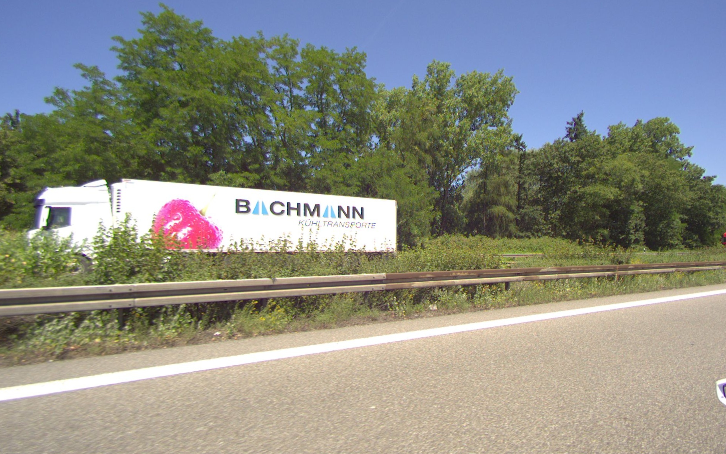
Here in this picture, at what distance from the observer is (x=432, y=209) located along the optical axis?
3676cm

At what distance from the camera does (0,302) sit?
4446 mm

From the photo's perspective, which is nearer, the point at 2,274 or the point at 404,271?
the point at 2,274

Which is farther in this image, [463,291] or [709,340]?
[463,291]

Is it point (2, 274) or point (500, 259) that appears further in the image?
point (500, 259)

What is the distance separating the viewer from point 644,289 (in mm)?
10775

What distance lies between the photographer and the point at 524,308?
7.72m

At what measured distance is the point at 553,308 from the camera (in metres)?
7.63

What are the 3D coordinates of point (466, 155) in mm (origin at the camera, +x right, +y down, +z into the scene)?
(14825, -9804, 54643)

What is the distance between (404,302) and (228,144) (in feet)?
82.8

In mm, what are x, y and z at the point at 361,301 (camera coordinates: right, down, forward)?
(-24, 1375, 7307)

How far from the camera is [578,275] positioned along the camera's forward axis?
10780 millimetres

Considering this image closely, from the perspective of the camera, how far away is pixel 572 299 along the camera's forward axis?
29.2 feet

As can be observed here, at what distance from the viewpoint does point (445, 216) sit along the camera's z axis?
212 ft

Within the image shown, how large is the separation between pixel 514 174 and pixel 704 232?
47.3 m

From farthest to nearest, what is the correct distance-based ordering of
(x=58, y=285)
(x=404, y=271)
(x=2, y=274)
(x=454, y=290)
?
(x=454, y=290) > (x=404, y=271) > (x=58, y=285) > (x=2, y=274)

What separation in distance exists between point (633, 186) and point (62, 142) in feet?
206

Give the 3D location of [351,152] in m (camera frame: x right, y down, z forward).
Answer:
(-1.04, -6.60, 35.38)

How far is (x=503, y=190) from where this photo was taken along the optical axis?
59.2 m

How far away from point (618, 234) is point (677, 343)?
6169 cm

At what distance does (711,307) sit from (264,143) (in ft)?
95.3

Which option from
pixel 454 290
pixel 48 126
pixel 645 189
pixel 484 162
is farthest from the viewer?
pixel 645 189

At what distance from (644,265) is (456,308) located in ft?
28.8
